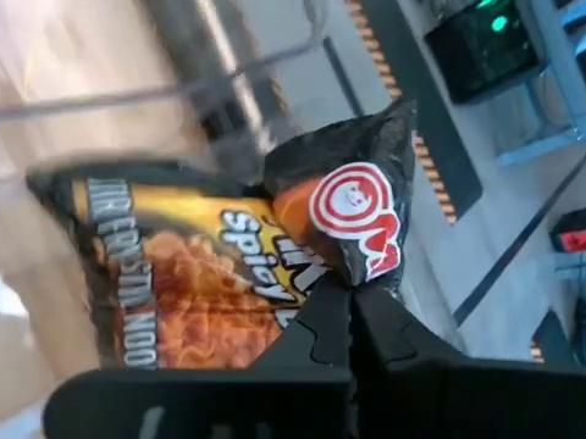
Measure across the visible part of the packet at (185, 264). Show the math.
True size ≈ 6.6 cm
Edge pixels: (83, 264), (321, 264)
Size in the image = 321 − 83 = 238 px
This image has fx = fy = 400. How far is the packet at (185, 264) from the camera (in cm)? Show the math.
Depth = focal length × true size / size in the image = 400 × 6.6 / 238 = 11.1 cm
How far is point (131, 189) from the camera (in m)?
0.111
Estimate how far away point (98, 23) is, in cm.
20.5
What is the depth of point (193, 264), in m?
0.105
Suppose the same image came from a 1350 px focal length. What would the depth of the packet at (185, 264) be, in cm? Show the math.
Depth = focal length × true size / size in the image = 1350 × 6.6 / 238 = 37.4 cm
